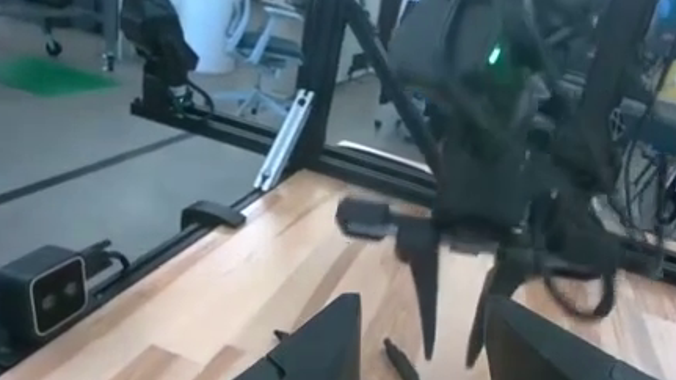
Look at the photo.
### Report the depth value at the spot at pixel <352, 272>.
~501 mm.

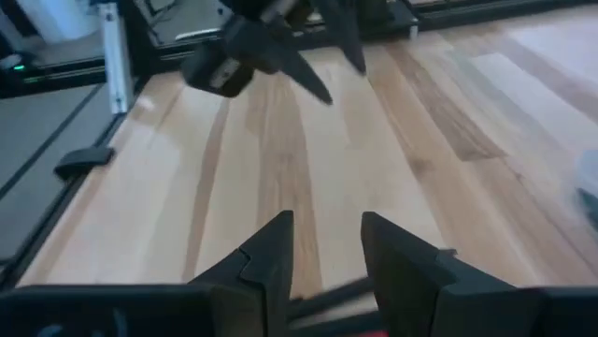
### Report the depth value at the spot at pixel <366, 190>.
~253 mm.

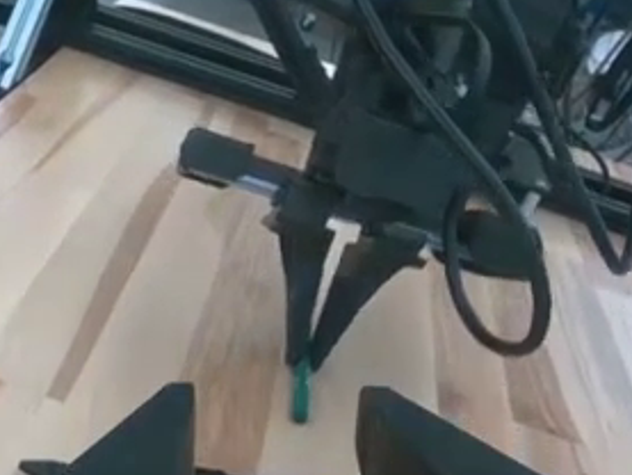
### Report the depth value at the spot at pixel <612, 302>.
~569 mm.

